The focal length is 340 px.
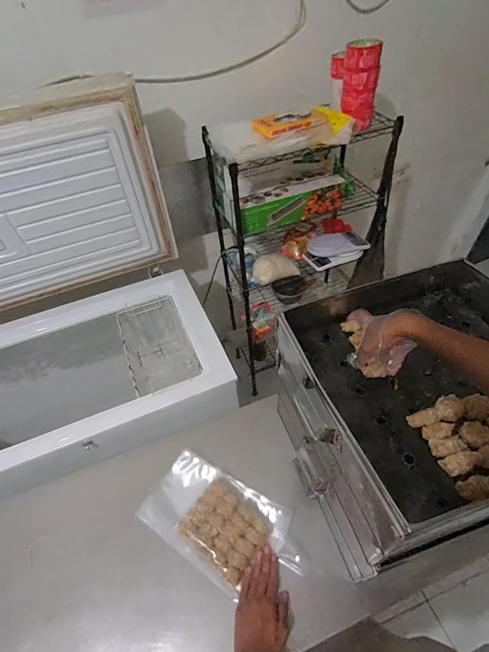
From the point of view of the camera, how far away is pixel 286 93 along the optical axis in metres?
1.180

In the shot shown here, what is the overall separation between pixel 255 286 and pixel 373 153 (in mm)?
774

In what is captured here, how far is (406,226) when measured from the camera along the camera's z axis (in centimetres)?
209.2

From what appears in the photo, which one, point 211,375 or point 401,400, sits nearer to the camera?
point 401,400

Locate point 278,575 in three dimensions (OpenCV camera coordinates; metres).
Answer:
(0.067, 0.495, 0.637)

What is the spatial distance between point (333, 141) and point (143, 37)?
0.607 meters

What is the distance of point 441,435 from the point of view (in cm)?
50.9

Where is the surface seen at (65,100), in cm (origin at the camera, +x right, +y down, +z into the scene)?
(-43.6, -54.2, 87.4)

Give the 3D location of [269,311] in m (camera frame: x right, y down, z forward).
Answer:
(0.112, -0.056, 1.529)

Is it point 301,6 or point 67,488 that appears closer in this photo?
point 67,488

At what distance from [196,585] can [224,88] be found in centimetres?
136.8

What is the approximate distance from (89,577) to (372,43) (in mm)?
1491

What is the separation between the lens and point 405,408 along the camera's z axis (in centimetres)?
58.6

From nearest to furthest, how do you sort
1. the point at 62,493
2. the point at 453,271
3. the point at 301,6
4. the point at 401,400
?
1. the point at 401,400
2. the point at 453,271
3. the point at 62,493
4. the point at 301,6

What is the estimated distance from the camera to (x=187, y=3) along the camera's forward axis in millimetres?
1008

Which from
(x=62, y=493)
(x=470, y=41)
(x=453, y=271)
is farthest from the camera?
(x=470, y=41)

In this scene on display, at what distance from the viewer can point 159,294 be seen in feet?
4.193

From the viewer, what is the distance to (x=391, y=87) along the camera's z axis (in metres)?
1.739

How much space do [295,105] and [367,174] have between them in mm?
520

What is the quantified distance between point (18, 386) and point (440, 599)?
1802mm

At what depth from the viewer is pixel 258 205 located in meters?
1.096

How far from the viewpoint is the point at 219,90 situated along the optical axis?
115.8 cm
